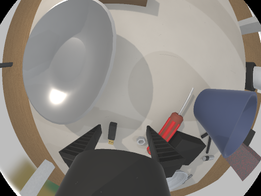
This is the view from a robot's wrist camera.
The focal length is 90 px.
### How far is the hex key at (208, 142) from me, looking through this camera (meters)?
0.144 m

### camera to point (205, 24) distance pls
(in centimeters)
9.0 cm

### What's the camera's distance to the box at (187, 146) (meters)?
0.116 m

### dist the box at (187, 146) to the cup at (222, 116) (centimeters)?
8.0 cm

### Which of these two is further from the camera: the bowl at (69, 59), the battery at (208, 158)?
The battery

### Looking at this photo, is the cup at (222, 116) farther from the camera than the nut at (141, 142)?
Nope

